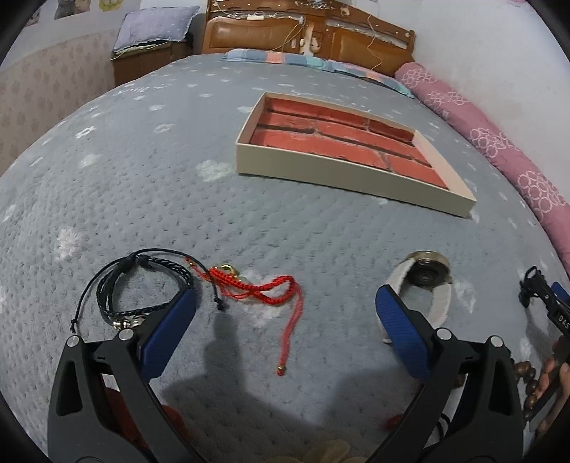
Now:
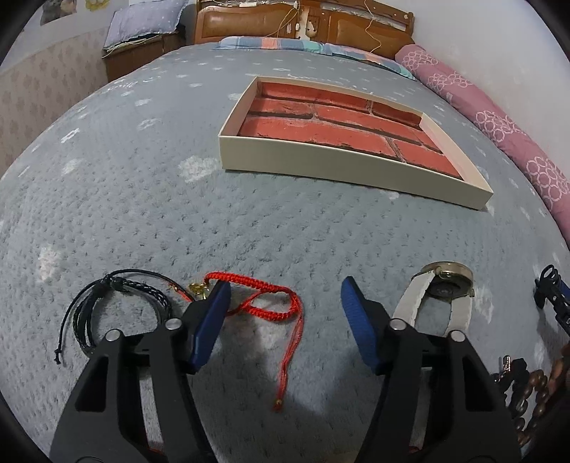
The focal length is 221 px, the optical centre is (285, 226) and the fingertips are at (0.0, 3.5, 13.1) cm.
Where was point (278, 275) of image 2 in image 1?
[284, 258]
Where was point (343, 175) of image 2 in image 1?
[340, 183]
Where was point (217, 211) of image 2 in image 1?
[232, 206]
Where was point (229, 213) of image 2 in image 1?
[243, 208]
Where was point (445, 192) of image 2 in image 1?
[431, 200]
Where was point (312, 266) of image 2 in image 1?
[312, 253]
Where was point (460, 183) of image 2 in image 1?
[445, 192]
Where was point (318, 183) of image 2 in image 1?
[318, 188]
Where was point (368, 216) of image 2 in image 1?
[359, 217]
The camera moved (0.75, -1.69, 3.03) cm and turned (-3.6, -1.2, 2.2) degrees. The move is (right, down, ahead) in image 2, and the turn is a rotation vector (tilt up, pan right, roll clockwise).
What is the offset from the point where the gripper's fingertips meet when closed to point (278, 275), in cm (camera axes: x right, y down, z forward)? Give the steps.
Match in image 1: (284, 258)
Lens distortion: small
With the camera's turn undone = (284, 258) rotated by (3.6, 1.2, -2.2) degrees = (290, 244)
Shift in y = 244 - 275 = -31 px
Pixels from centre = 244 - 226 = 18 px
Depth = (focal length * move down - pixels from centre * move ahead) / shift = (221 * (-1.69) - 18 * 3.03) / (-31) = (-373.49 - 54.54) / (-31) = -428.03 / (-31) = 13.8 cm
Right of the camera = (x - centre x) * depth / focal length = (278 - 285) * 13.8 / 221 = -0.4 cm
Down from the camera = (y - centre y) * depth / focal length = (275 - 226) * 13.8 / 221 = 3.1 cm
From the fingertips = (right, down, depth) - fingertips = (-0.4, 3.1, 13.8) - (0.0, 3.5, 13.1) = (-0.4, -0.4, 0.7) cm
Between the fingers? maybe
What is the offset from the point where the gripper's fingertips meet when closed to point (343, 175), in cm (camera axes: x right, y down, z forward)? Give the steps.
Match in image 1: (340, 183)
Lens distortion: small
With the camera's turn undone = (340, 183) rotated by (3.6, 1.2, -2.2) degrees = (344, 166)
Shift in y = 166 - 175 = -9 px, too small to triangulate
Depth by eye ≈ 19.3 cm
Right of the camera ≈ 5.4 cm
Down from the camera ≈ -4.7 cm
From the fingertips = (right, down, depth) - fingertips = (5.4, -4.7, 19.3) - (0.0, 3.5, 13.1) = (5.4, -8.2, 6.2) cm
Between the fingers? no
